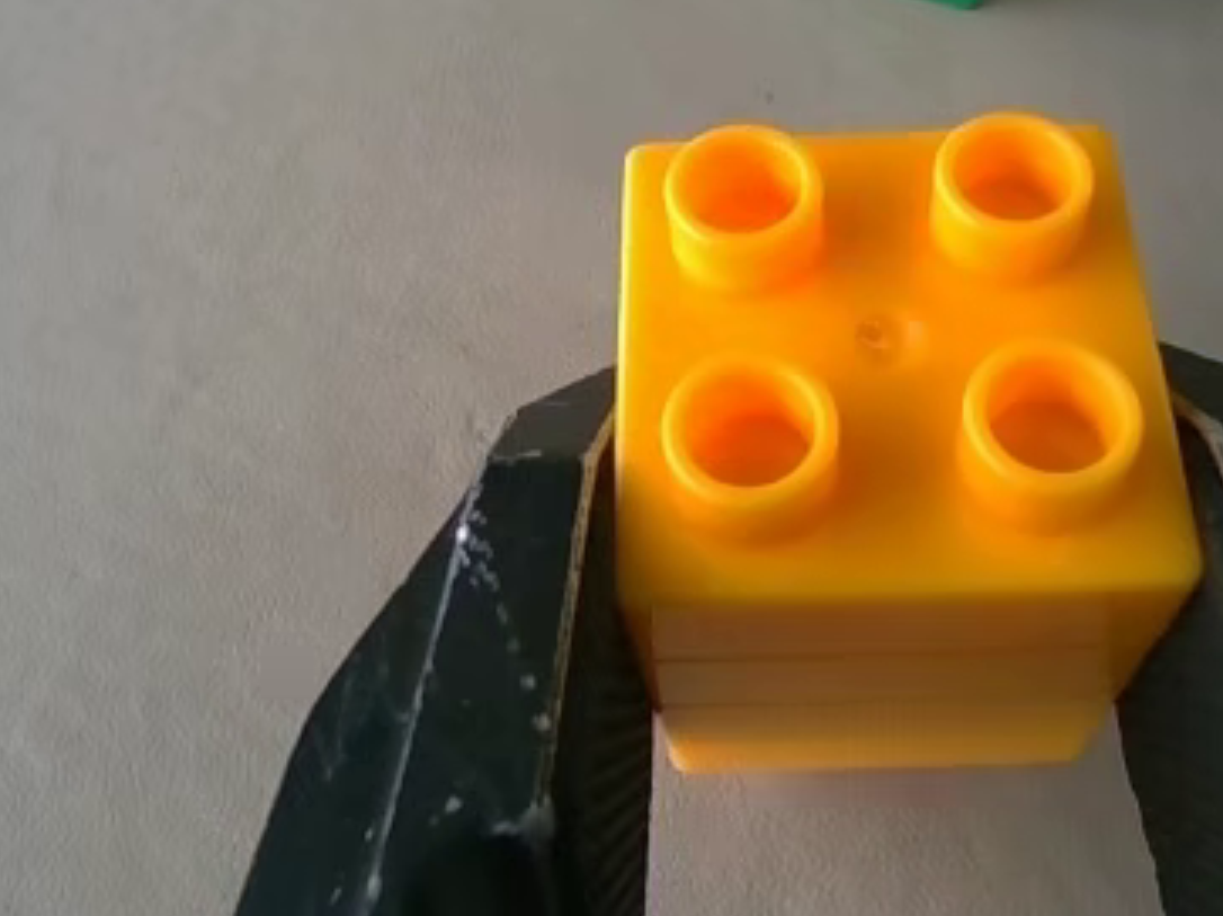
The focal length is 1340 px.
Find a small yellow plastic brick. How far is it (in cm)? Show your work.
Position in the image: (893, 441)
Opposite edges: (615, 456), (1166, 397)
Apparent size = √((1166 − 615)² + (456 − 397)²) = 554 px
Physical size ≈ 3.3 cm
Depth = focal length × physical size ÷ apparent size = 1340 × 3.3 ÷ 554 = 8.0 cm
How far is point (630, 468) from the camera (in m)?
0.079
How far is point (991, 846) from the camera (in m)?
0.091
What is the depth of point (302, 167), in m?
0.128
